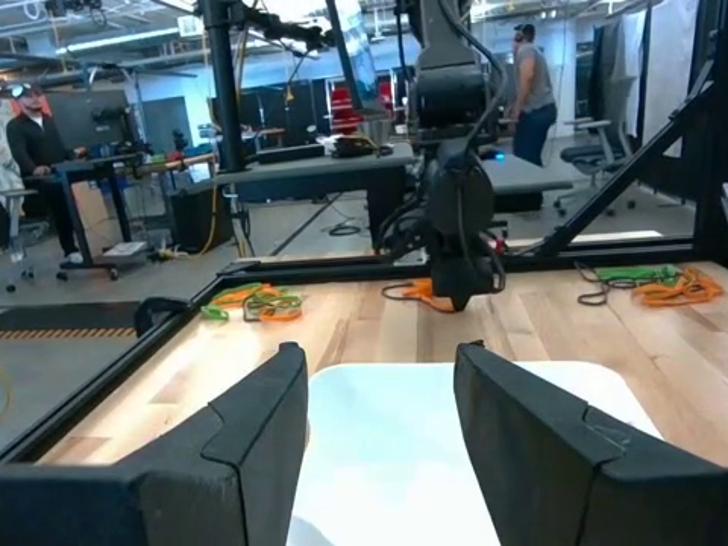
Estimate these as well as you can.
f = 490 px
<question>How far does the surface at [205, 134] lie from the point of view of this shot in meters? Leave out the unit.</question>
<answer>5.013</answer>
<question>What's the range from the camera to the surface at [510, 175] in meters? Leave out the unit.</question>
<answer>1.197</answer>
<question>From the camera, how far is the surface at [108, 56] in meters? Leave out the unit.</question>
<answer>4.761</answer>
<question>How far does the surface at [671, 70] lie from the point of view of this shot in meters? Leave out the unit.</question>
<answer>3.982</answer>
<question>What is the Euclidean distance between the surface at [261, 478] and the surface at [205, 134] in meters? Leave out the unit.</question>
<answer>5.412</answer>
<question>So which is further, the surface at [261, 478] or the surface at [301, 197]?</question>
<answer>surface at [301, 197]</answer>
<question>Quick check: how far is the surface at [478, 417] from the surface at [301, 197] in meters? Leave out the unit.</question>
<answer>1.064</answer>
